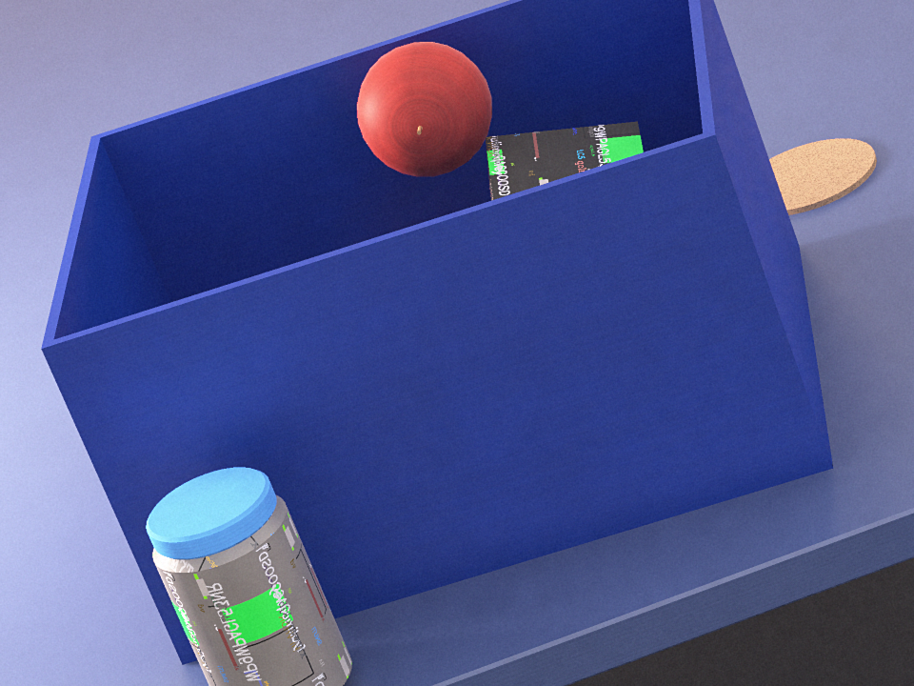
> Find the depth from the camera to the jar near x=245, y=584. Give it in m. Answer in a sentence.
The distance from the camera to the jar near x=245, y=584 is 2.19 m.
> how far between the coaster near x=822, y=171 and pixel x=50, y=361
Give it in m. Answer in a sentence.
The estimated distance from pixel x=50, y=361 to the coaster near x=822, y=171 is 0.61 m.
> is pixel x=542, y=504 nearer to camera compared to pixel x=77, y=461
yes
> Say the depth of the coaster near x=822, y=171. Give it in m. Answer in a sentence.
The distance from the camera to the coaster near x=822, y=171 is 2.62 m.
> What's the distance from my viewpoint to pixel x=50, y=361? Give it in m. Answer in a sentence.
The camera sees pixel x=50, y=361 at a depth of 2.25 m.
